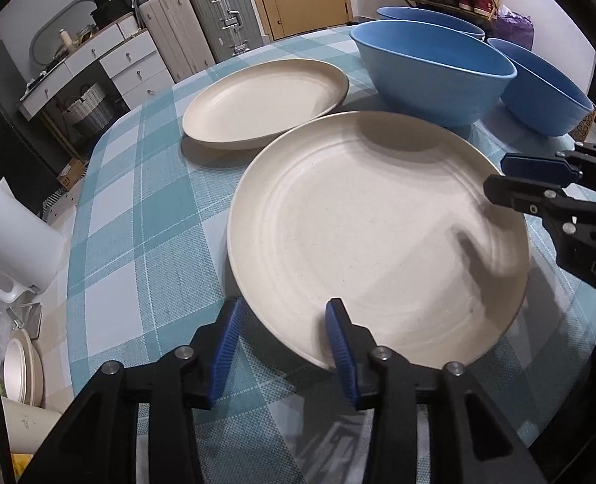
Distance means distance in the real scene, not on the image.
(1) Next, the distance between the point at 440,166 and the point at 179,257. Answer in a sentence.
Solution: A straight line from the point at 440,166 to the point at 179,257 would be 235 mm long.
(2) What's the distance to the point at 440,166 from the camera position? Answer in a sentence.
Solution: Seen from the camera, the point at 440,166 lies at a depth of 178 mm.
(3) How far away does the point at 187,83 sit from the point where this was shot? Tell me briefly.
Solution: The depth at the point at 187,83 is 418 mm.
